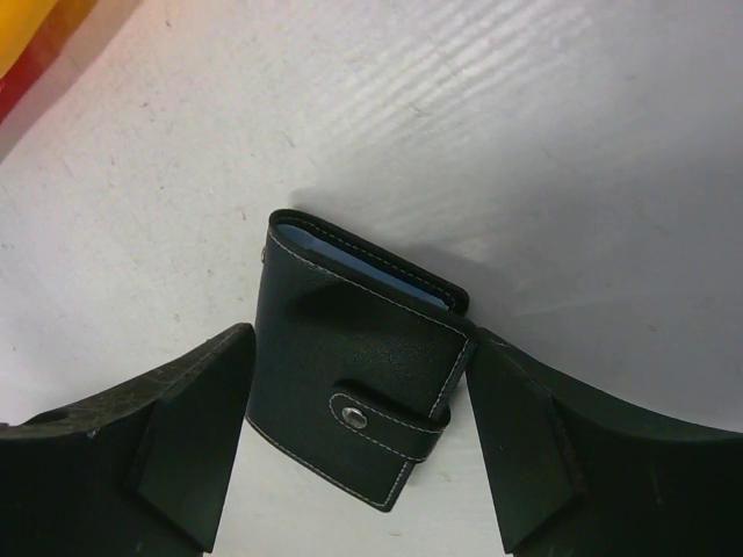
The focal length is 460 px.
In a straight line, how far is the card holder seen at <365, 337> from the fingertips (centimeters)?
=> 0.5 cm
